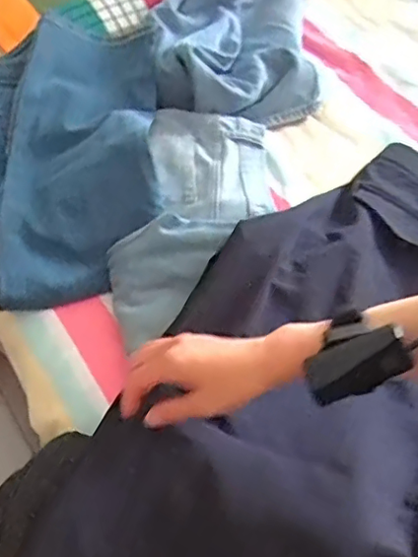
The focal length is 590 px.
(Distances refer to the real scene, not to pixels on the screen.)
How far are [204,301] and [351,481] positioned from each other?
22.1 cm

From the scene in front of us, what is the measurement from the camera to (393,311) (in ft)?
1.495

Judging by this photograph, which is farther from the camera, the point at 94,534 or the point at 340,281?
the point at 340,281

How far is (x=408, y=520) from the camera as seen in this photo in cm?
45.3

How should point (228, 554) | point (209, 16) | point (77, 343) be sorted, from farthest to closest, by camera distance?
point (209, 16) → point (77, 343) → point (228, 554)

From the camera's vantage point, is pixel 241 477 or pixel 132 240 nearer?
pixel 241 477

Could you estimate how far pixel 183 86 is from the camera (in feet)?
2.705

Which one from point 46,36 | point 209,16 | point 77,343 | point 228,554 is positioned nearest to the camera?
point 228,554

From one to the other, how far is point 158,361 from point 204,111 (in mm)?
471

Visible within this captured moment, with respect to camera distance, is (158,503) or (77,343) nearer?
(158,503)

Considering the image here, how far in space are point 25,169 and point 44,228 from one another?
0.109 m

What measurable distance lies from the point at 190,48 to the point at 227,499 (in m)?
0.586

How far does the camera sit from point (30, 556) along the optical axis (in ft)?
1.485

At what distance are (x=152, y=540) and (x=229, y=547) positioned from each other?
0.063 m

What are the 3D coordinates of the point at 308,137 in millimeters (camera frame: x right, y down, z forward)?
(146, -208, 908)

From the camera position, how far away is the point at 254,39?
98.3 cm

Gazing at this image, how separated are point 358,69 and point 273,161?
27.1 cm

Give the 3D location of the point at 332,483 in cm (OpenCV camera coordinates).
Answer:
(10.2, 17.0, 48.2)

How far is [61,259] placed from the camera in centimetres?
66.2

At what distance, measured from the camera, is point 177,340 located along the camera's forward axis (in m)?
0.487

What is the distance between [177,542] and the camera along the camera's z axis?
458mm

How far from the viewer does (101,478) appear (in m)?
0.493

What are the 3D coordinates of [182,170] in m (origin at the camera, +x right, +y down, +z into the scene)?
(-0.035, -0.141, 0.781)
